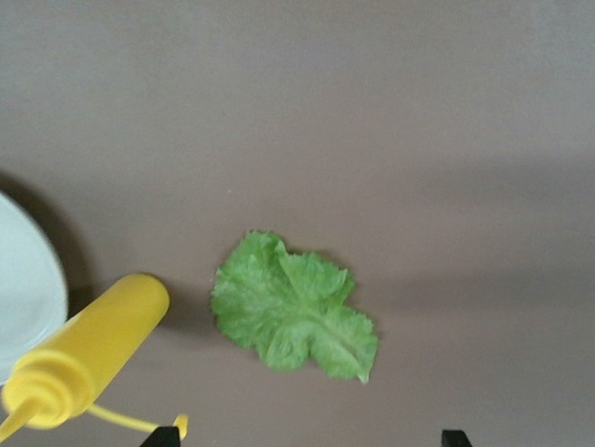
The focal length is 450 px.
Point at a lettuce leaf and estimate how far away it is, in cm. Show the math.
Location: (295, 320)
Opposite edges: (216, 273), (377, 351)
Apparent size = √((377 − 216)² + (351 − 273)²) = 179 px
True size ≈ 15.8 cm
Distance = focal length × true size / apparent size = 450 × 15.8 / 179 = 39.7 cm
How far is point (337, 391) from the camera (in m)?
0.429
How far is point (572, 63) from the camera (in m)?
0.328
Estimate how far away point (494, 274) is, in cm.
38.9
